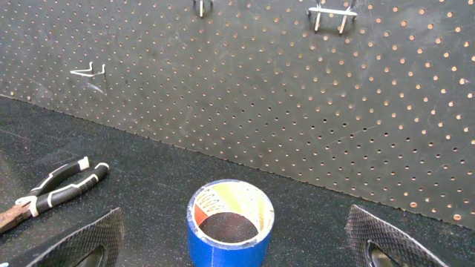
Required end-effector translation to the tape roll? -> 1.0 centimeters to the left / 15.5 centimeters down / 15.1 centimeters forward
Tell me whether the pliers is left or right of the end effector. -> left
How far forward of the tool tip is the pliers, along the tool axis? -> approx. 13.7 centimeters
